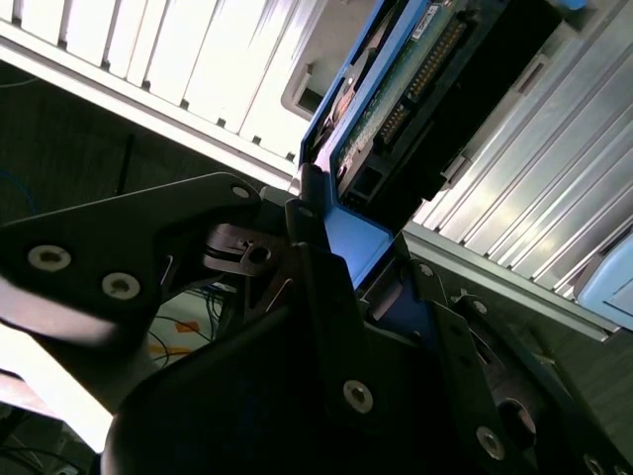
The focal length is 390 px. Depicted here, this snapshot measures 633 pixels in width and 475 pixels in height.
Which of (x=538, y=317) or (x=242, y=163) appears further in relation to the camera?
(x=538, y=317)

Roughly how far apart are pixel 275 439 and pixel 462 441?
34 millimetres

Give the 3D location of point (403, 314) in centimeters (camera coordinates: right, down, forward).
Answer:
(2.5, 2.3, 11.4)

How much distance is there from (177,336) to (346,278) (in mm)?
1546

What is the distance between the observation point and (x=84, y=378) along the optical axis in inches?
2.50

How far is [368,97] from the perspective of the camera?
15.0cm

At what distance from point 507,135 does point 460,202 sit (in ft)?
0.29

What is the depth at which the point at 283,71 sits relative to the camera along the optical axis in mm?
379

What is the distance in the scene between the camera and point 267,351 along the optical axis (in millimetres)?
74

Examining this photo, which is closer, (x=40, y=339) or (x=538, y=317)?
(x=40, y=339)

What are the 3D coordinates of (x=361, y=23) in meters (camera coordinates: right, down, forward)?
(0.041, -0.190, 0.347)

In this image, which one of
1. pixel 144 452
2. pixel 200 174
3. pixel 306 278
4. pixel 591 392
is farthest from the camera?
pixel 591 392

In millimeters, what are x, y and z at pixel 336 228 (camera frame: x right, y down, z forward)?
(7, -3, 132)

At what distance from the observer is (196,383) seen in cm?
6.3

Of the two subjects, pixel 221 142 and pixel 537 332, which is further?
pixel 537 332

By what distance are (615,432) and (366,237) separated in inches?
110.72

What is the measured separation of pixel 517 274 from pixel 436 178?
1.492 ft

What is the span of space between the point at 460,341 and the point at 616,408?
2.62 meters

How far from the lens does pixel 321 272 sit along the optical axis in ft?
0.30

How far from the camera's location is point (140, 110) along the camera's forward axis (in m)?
0.40

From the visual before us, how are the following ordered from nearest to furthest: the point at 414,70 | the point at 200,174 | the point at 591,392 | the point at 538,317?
the point at 414,70
the point at 200,174
the point at 538,317
the point at 591,392

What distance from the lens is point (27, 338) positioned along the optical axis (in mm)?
65

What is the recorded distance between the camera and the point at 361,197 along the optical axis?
133 millimetres
